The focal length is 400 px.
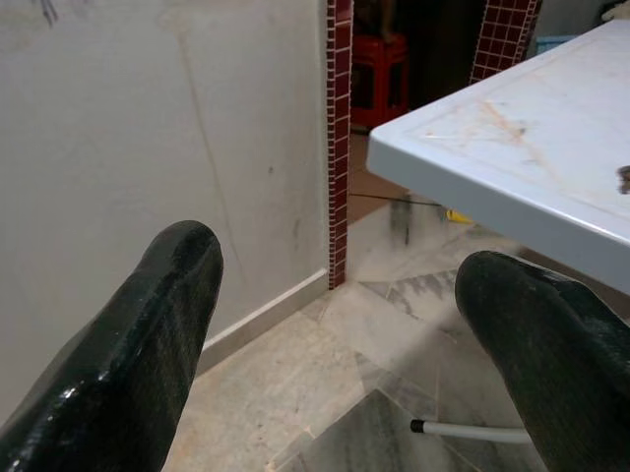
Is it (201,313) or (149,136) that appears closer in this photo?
(201,313)

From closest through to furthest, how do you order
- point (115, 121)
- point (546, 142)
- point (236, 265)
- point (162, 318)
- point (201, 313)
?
point (162, 318)
point (201, 313)
point (546, 142)
point (115, 121)
point (236, 265)

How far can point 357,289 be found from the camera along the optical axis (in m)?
1.204

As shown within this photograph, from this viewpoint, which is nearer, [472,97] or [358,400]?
[472,97]

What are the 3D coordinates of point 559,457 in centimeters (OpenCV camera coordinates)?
(4.3, 3.9, 6.9)

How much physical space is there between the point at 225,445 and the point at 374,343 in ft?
1.430

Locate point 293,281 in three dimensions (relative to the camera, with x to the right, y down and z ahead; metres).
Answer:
(-0.058, 0.123, 1.105)

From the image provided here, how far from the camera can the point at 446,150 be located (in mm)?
390

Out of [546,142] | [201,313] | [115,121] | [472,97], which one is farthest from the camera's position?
[115,121]

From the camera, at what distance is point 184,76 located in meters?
0.658

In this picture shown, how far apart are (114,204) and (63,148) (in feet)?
0.395

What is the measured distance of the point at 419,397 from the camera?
93.7 cm

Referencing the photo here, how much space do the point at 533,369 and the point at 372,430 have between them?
2.991 feet

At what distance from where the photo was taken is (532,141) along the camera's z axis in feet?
1.328

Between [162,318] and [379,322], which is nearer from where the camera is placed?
[162,318]

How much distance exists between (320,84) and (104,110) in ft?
1.445

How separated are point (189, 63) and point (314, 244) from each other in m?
0.571

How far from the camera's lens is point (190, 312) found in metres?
0.080

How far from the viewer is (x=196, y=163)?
0.748 m

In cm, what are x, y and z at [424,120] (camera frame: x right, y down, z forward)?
(12.4, -13.2, 44.5)

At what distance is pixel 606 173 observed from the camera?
1.155 feet

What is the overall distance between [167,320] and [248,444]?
926 mm

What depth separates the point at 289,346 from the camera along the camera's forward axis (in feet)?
3.475
